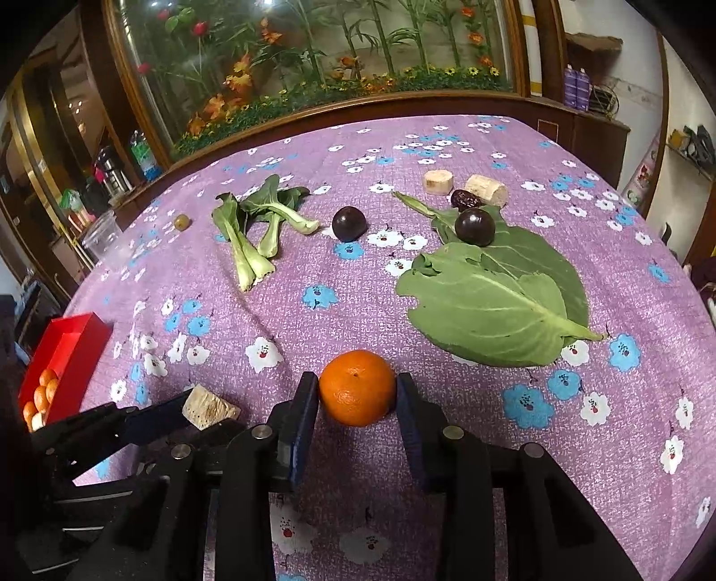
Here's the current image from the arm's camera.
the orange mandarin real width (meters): 0.032
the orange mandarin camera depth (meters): 0.107
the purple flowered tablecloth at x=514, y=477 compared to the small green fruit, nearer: purple flowered tablecloth
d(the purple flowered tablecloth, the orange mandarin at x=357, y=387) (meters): 0.069
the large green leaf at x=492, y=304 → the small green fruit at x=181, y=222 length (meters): 0.388
